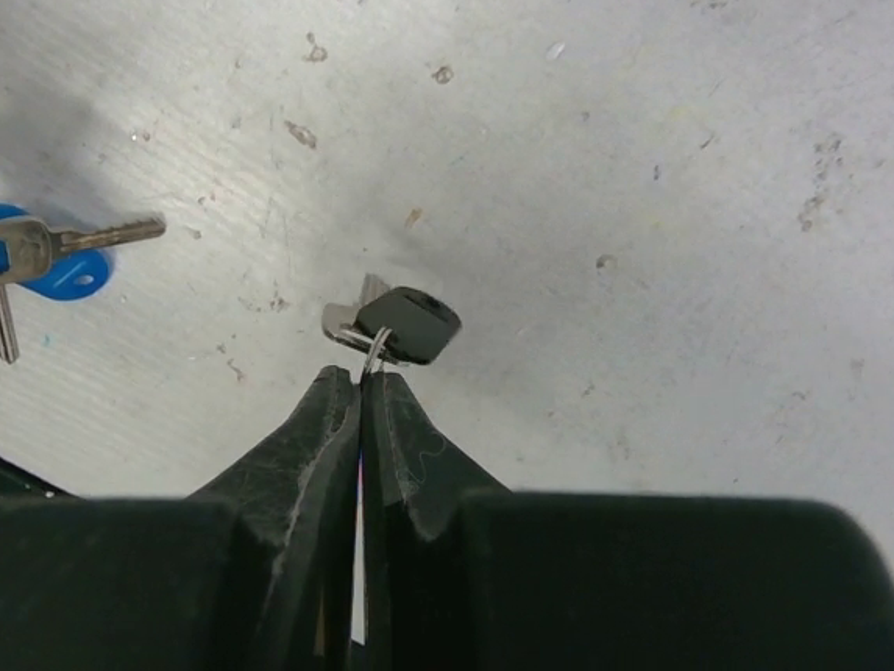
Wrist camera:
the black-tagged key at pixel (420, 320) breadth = 0.02 meters
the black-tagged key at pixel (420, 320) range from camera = 0.15 meters
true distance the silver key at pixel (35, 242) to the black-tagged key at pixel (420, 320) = 0.11 meters
